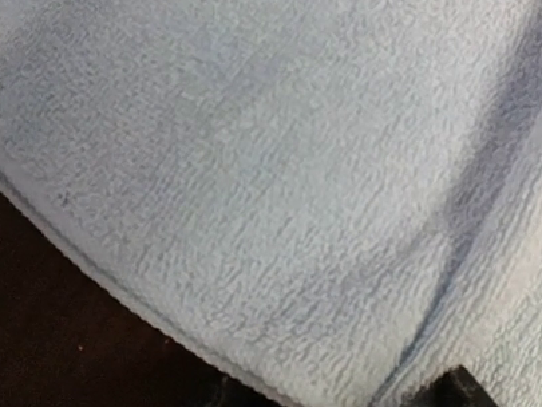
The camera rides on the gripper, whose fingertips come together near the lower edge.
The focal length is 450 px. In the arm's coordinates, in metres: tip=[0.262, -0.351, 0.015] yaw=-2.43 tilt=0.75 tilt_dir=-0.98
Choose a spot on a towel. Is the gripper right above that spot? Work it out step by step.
Towel: at (308, 87)
Going straight down, the gripper lands at: (341, 389)
Gap right in the picture ~ -0.009 m
Gap up in the picture ~ 0.067 m
Picture right, in the arm's axes = (cos(yaw), sin(yaw)) = (cos(-2.43), sin(-2.43)) = (-0.757, -0.653)
Picture up, in the arm's axes = (-sin(yaw), cos(yaw)) = (0.653, -0.757)
Move = gap right * picture right + gap up * picture up = -0.009 * (-0.757, -0.653) + 0.067 * (0.653, -0.757) = (0.051, -0.045) m
Target = tip + move = (0.262, -0.351) + (0.051, -0.045) = (0.313, -0.396) m
Distance to move = sqrt(0.051**2 + (-0.045)**2) = 0.068 m
Lined up (within 0.02 m)? 0.068 >= 0.02, so no
